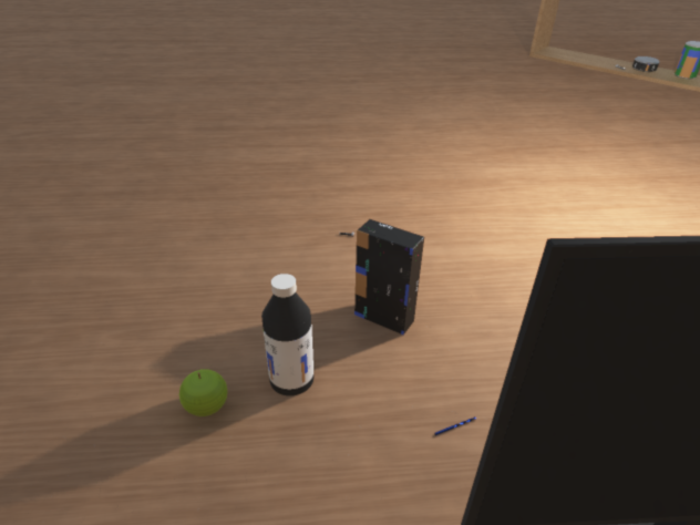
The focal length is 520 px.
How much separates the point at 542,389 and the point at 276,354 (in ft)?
1.303

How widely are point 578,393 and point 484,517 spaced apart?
17.3cm

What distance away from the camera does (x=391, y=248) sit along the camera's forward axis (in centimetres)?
73.7

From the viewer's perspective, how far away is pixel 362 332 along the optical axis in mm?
820

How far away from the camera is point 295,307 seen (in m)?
0.642

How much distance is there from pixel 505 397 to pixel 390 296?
441 millimetres

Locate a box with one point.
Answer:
(387,275)

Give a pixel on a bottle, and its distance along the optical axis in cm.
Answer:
(288, 338), 64.9 cm

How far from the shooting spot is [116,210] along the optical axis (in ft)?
3.643

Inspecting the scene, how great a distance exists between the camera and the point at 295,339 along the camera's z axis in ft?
2.144

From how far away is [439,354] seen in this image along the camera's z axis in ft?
2.568

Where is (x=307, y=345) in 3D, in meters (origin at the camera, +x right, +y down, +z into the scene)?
(-0.056, 0.110, 0.676)

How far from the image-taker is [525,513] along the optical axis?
1.475 ft

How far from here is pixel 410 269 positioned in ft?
2.423

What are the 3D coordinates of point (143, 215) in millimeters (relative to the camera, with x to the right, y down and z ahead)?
(-436, -98, 1098)

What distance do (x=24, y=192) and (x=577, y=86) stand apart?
171.6 cm
